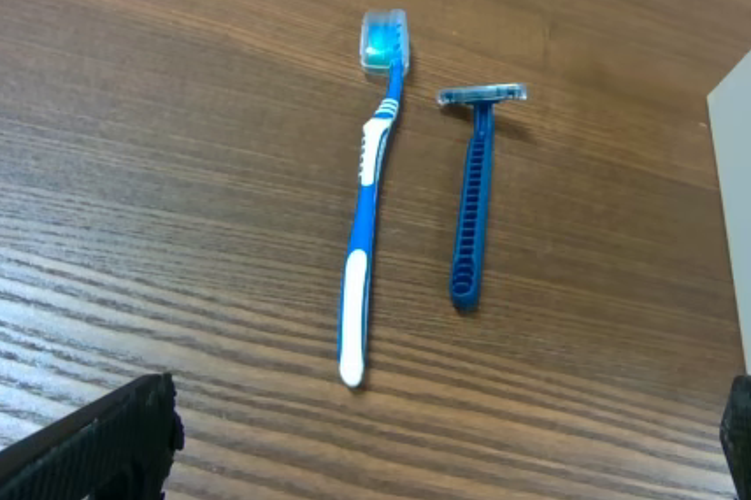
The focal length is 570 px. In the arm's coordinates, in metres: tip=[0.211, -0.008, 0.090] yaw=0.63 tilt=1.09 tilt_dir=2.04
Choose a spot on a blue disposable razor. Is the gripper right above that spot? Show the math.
Blue disposable razor: pixel (481, 97)
Spot straight below the gripper: (352, 494)
Gap right in the image: about 0.042 m
Gap up in the image: about 0.173 m
Image right, in the arm's axes = (cos(yaw), sin(yaw)) = (cos(0.63), sin(0.63)) = (0.808, 0.589)
Image up, in the arm's axes = (-sin(yaw), cos(yaw)) = (-0.589, 0.808)
Move = gap right * image right + gap up * image up = 0.042 * (0.808, 0.589) + 0.173 * (-0.589, 0.808) = (-0.068, 0.165) m
New position = tip + move = (0.211, -0.008) + (-0.068, 0.165) = (0.143, 0.157) m
Distance to move = sqrt((-0.068)^2 + 0.165^2) = 0.178 m
Lined up (within 0.02 m)? 0.178 >= 0.02, so no
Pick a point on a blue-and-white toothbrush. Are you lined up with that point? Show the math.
Blue-and-white toothbrush: pixel (385, 42)
Spot straight below the gripper: (352, 494)
Gap right in the image: about -0.007 m (as if seen from straight overhead; perspective puts the point's pixel right of the landing spot)
Gap up in the image: about 0.198 m
Image right, in the arm's axes = (cos(yaw), sin(yaw)) = (cos(0.63), sin(0.63)) = (0.808, 0.589)
Image up, in the arm's axes = (-sin(yaw), cos(yaw)) = (-0.589, 0.808)
Move = gap right * image right + gap up * image up = -0.007 * (0.808, 0.589) + 0.198 * (-0.589, 0.808) = (-0.122, 0.156) m
New position = tip + move = (0.211, -0.008) + (-0.122, 0.156) = (0.089, 0.148) m
Distance to move = sqrt((-0.122)^2 + 0.156^2) = 0.198 m
Lined up (within 0.02 m)? 0.198 >= 0.02, so no
